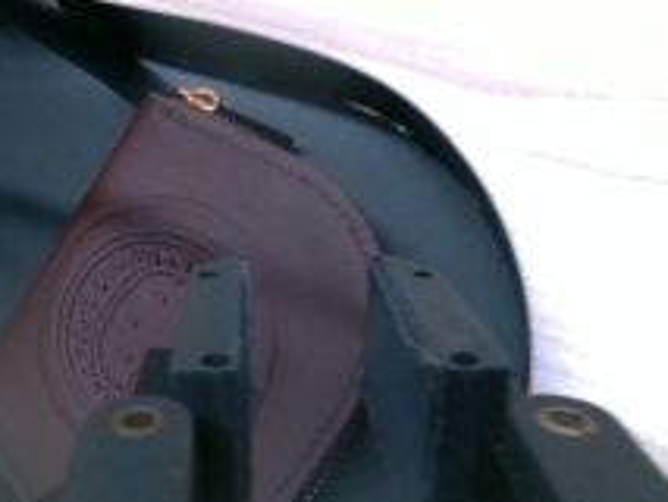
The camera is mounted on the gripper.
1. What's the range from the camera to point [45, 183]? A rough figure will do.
I'd estimate 21 cm.
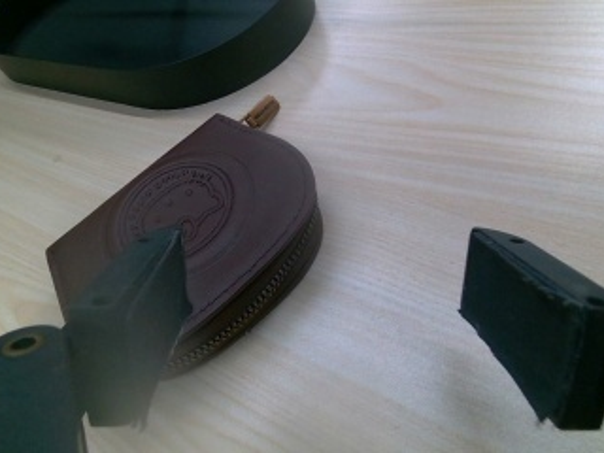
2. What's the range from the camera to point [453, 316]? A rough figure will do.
I'd estimate 14 cm.
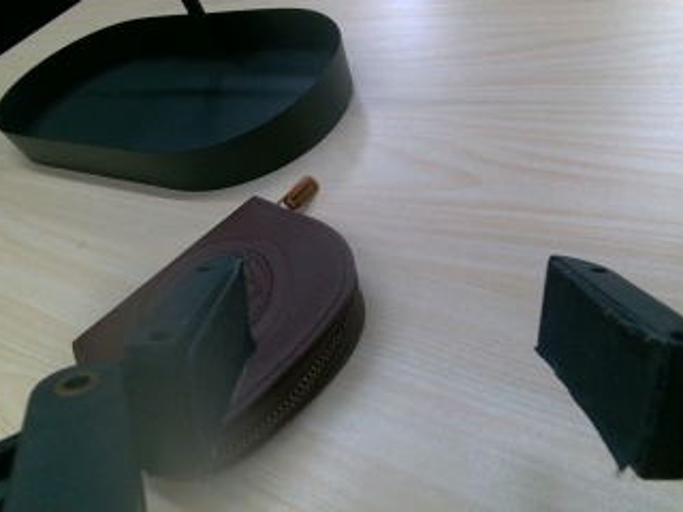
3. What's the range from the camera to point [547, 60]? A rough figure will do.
I'd estimate 26 cm.
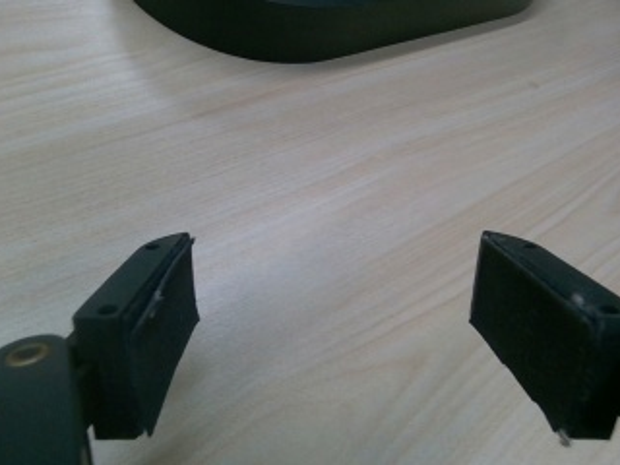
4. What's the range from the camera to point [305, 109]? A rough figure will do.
I'd estimate 18 cm.
